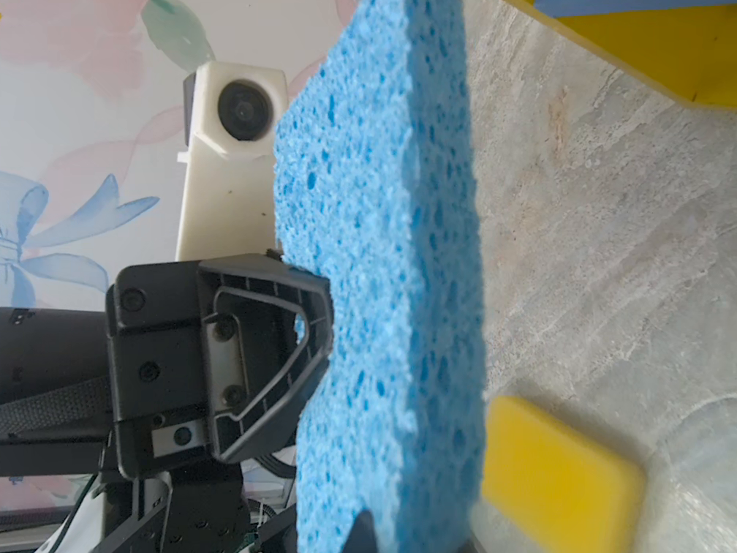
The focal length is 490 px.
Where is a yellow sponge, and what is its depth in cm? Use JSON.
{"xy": [559, 484], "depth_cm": 30.4}
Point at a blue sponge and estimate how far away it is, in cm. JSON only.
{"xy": [374, 176], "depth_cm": 10.0}
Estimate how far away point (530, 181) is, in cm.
40.1
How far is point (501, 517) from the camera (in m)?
0.375
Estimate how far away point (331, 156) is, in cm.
11.9
